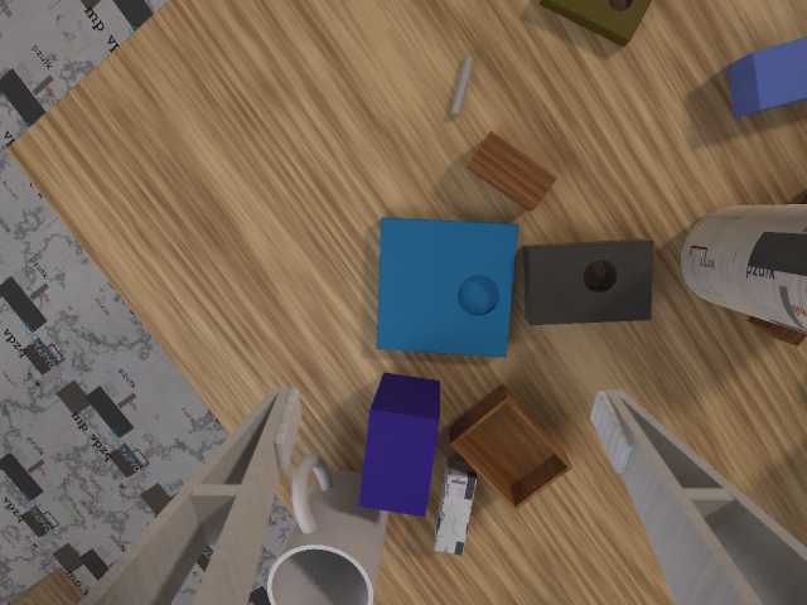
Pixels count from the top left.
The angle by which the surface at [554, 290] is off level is 0 degrees.
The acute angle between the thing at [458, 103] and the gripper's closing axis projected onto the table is 76 degrees.
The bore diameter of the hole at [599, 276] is 2.1 cm.
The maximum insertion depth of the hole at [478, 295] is 0.6 cm.
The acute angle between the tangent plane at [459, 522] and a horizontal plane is 0 degrees.
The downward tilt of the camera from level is 78 degrees.
